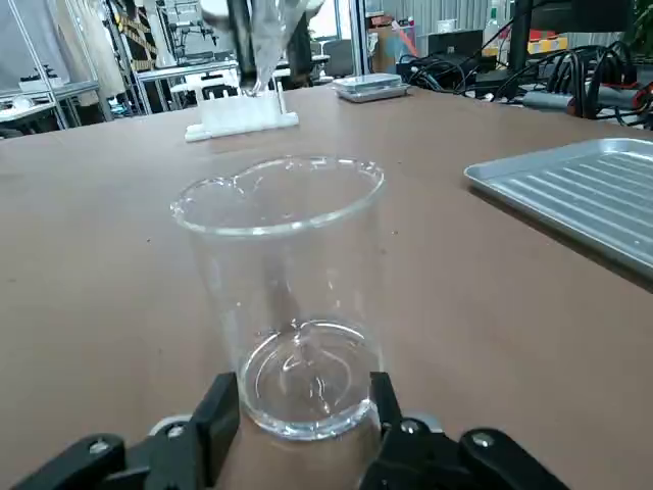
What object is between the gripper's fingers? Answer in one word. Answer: Beaker
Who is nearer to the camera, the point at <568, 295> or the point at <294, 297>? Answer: Should be the point at <294, 297>.
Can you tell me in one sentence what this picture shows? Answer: A robot gripper's two black fingers are positioned around a clear beaker on a brown table, with a metal tray to the right and lab equipment and cables in the background.
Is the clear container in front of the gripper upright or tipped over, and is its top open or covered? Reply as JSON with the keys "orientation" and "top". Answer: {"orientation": "upright", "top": "open"}
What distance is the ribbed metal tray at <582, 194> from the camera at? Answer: Depth: 32.9 cm.
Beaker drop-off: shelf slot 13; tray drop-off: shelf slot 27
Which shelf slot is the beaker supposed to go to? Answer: The beaker should go to shelf slot 13.
